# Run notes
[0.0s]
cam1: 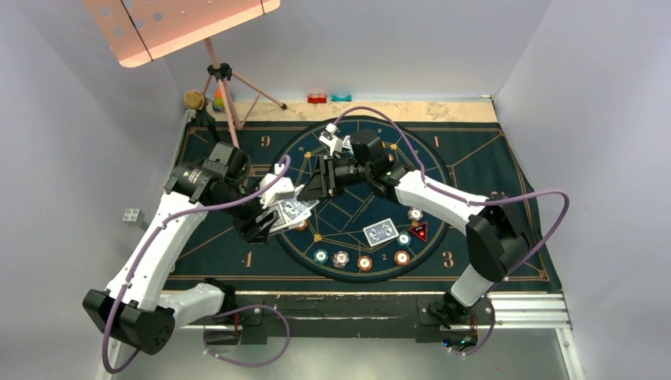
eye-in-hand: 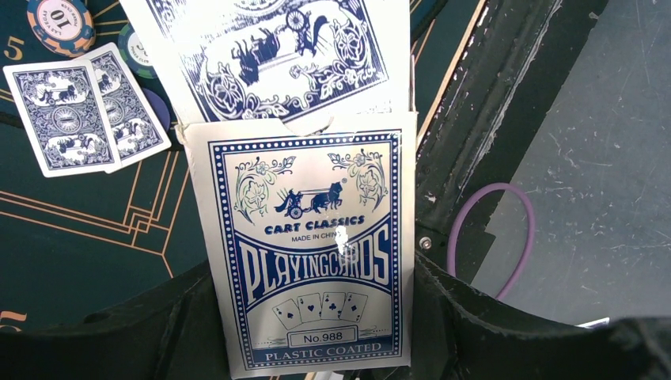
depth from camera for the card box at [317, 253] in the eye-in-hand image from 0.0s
About 9.9 centimetres.

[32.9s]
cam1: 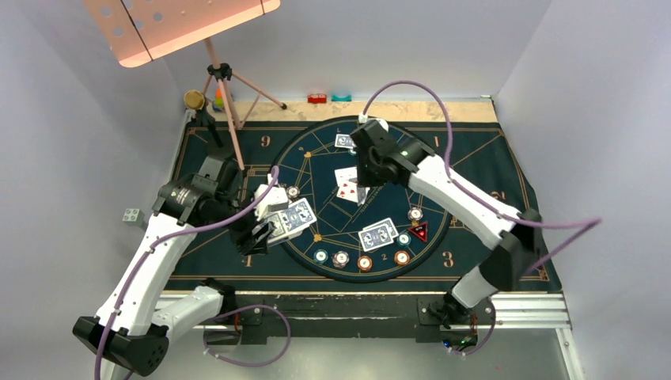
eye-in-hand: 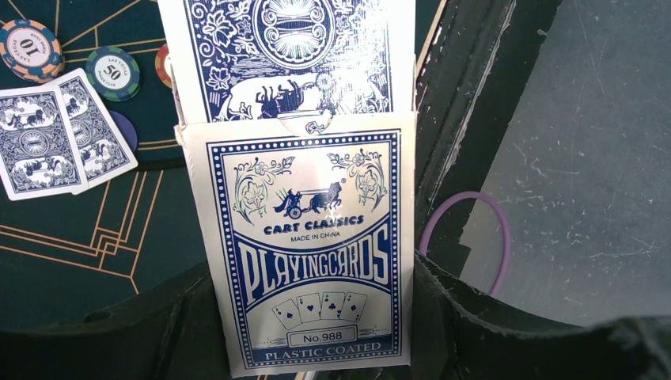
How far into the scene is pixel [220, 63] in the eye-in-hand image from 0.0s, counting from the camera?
Estimated at 8.4 centimetres.

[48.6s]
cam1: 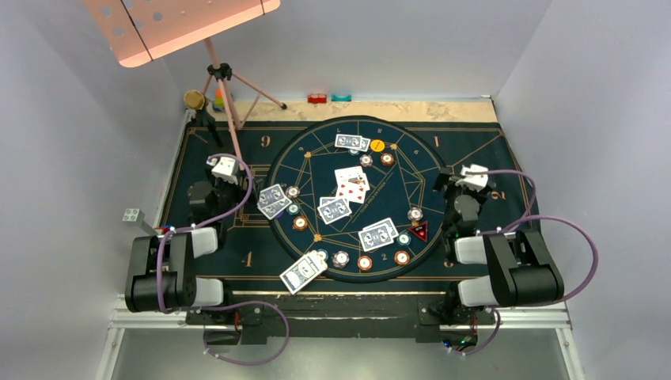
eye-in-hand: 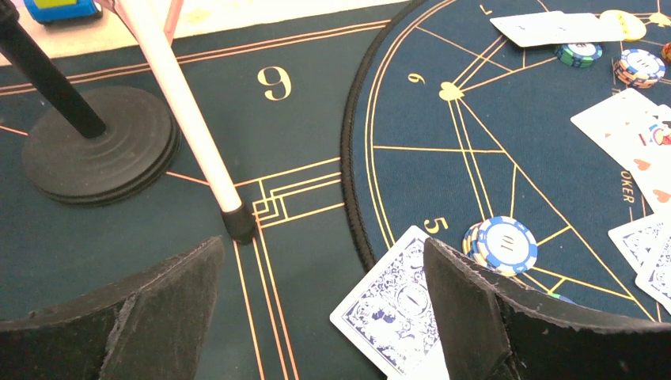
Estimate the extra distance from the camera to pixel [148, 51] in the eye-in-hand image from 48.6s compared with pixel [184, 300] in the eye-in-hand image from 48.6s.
5.7 centimetres behind.

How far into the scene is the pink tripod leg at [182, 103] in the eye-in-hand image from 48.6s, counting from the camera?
It's about 18.1 centimetres away.

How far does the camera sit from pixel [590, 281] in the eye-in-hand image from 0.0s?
42.7 centimetres.

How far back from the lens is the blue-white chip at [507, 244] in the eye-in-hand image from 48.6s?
Close to 22.4 centimetres.

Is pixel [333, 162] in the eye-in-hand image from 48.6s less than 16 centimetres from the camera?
no

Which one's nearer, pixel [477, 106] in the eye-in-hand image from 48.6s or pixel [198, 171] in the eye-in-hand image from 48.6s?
I'd say pixel [198, 171] in the eye-in-hand image from 48.6s.

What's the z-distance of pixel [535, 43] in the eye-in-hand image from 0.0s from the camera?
Roughly 32.3 centimetres.

